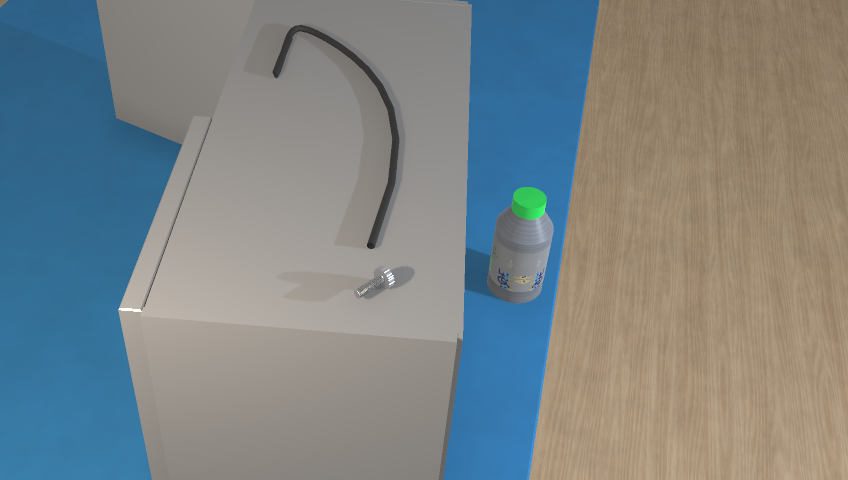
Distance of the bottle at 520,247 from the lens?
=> Roughly 890 mm from the viewpoint.
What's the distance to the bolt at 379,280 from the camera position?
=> Depth: 612 mm.
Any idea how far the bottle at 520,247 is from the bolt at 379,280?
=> I get 301 mm.
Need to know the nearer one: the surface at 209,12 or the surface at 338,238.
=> Closer: the surface at 338,238
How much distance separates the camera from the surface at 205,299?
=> It's about 602 mm away.
